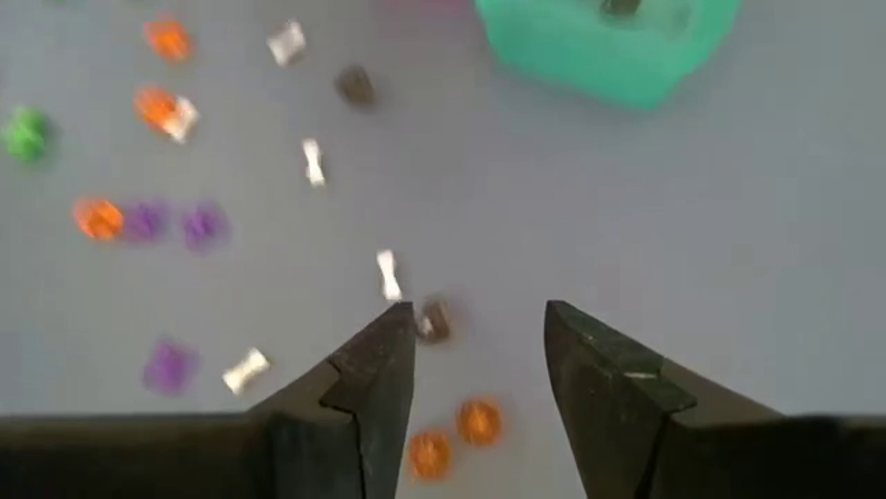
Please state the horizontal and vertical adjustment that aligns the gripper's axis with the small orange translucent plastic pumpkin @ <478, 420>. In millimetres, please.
Right by 8 mm; down by 105 mm.

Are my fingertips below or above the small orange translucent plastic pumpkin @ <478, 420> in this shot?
Above.

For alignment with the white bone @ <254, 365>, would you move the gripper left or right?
Left.

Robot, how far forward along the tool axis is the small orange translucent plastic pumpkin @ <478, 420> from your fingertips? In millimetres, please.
87 mm.

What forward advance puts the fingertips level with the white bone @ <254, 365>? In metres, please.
0.114 m.

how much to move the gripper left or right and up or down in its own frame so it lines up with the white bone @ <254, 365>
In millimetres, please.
Left by 114 mm; down by 92 mm.

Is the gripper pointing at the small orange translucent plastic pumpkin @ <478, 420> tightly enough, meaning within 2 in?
No.

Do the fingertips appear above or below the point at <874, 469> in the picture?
Above.

